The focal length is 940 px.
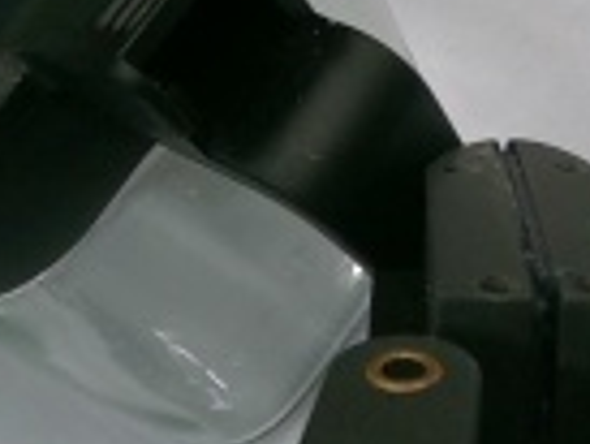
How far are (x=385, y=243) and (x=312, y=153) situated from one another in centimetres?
1.2

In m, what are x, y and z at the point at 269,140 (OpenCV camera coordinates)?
(-0.002, -0.008, 0.092)

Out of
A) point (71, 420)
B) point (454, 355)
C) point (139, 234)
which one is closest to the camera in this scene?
point (454, 355)

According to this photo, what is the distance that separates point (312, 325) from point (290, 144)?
7.5 cm

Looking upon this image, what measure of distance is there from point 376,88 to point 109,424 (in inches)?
4.21

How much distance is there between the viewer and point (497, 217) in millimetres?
82

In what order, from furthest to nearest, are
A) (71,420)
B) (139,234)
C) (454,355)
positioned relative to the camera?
(71,420) → (139,234) → (454,355)

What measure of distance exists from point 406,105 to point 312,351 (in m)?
0.088

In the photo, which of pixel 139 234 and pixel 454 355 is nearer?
pixel 454 355

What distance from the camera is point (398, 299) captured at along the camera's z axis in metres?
0.087

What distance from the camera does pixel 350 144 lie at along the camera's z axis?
0.088 m

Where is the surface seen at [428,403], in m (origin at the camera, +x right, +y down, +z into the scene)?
(0.010, 0.013, 0.066)

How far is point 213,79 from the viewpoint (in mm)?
94

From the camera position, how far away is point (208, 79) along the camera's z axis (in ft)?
0.310

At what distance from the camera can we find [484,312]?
7.4 centimetres

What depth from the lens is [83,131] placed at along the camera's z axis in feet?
0.318

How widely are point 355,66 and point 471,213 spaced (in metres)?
0.020

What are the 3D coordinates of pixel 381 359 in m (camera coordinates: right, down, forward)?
(0.007, 0.010, 0.071)

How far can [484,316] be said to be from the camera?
0.242 ft

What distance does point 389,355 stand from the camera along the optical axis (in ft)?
0.232

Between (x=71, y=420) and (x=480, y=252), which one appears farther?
(x=71, y=420)
